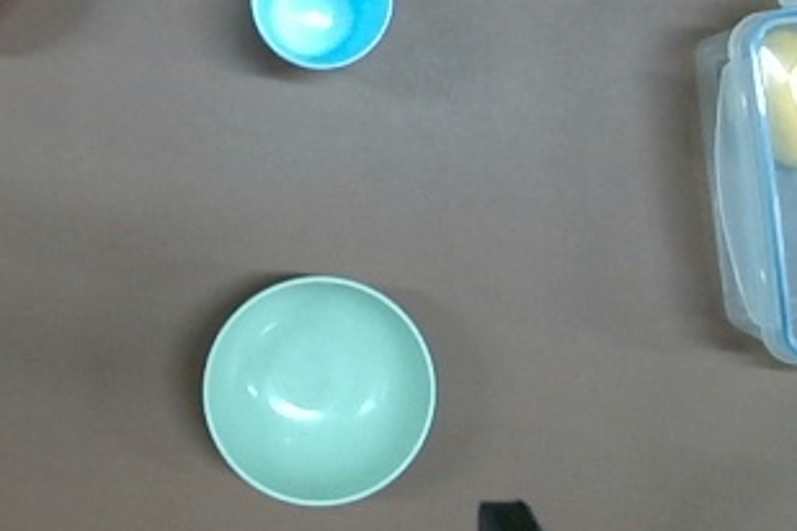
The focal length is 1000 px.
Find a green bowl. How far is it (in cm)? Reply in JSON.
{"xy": [321, 390], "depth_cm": 62.4}
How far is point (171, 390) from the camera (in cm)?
63.1
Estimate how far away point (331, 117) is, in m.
0.627
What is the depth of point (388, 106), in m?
0.627
